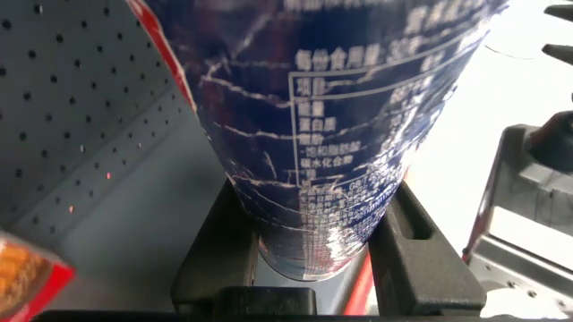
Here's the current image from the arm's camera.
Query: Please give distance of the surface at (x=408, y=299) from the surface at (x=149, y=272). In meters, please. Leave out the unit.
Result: 0.28
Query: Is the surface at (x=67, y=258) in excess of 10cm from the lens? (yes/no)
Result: yes
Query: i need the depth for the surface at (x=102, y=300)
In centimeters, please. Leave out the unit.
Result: 27
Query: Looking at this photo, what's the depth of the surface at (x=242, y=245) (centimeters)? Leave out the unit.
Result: 8
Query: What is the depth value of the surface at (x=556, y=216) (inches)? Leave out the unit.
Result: 16
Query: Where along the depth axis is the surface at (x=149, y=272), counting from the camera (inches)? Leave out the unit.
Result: 11
